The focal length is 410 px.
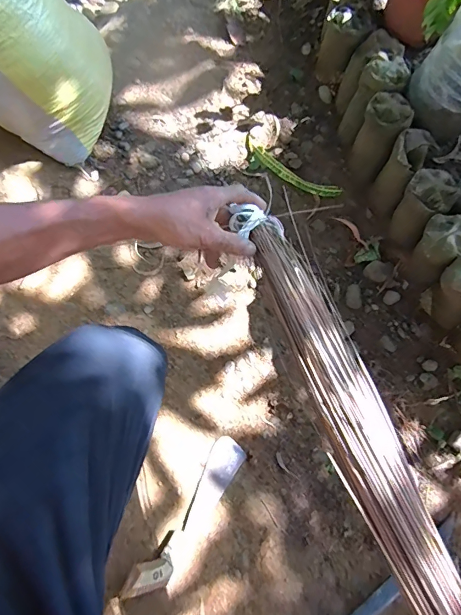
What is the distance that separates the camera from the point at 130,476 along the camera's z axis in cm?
40.5

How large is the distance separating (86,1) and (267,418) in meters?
1.131

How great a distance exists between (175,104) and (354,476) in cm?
89.4

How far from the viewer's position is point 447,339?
825 millimetres

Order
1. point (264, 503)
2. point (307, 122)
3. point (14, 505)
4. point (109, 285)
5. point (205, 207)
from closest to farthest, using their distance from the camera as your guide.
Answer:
point (14, 505) < point (205, 207) < point (264, 503) < point (109, 285) < point (307, 122)

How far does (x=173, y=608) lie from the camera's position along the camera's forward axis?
0.653 meters

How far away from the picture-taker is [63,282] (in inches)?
31.55

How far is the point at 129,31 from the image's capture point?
3.270 ft

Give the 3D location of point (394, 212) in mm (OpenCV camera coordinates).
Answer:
(338, -196, 847)

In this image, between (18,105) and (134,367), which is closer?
(134,367)

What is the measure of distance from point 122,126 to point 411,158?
0.632m

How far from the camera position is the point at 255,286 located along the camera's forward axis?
870 mm

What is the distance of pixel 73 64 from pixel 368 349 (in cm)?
78.6

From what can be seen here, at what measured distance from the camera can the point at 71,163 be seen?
2.883 feet

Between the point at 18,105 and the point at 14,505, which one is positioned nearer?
the point at 14,505

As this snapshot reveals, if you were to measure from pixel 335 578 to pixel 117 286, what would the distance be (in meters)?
0.664

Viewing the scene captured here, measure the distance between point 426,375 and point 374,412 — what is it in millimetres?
467

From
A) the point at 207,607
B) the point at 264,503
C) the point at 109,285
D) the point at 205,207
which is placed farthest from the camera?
the point at 109,285

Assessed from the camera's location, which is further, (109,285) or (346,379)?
(109,285)

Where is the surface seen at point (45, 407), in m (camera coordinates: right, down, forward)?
(-0.165, 0.089, 0.367)

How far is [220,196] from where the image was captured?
0.472m

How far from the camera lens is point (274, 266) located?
0.476m

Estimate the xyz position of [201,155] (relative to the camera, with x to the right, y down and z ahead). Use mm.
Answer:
(-67, -352, 942)
